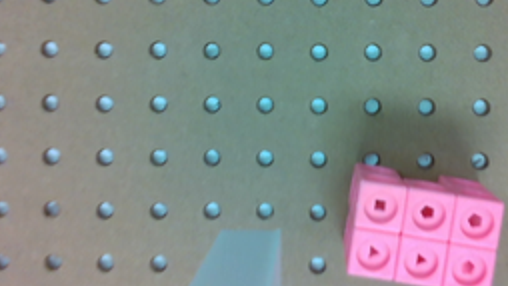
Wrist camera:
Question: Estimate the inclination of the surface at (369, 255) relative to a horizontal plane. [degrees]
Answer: 5°.

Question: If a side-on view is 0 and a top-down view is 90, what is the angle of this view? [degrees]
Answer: 80°.

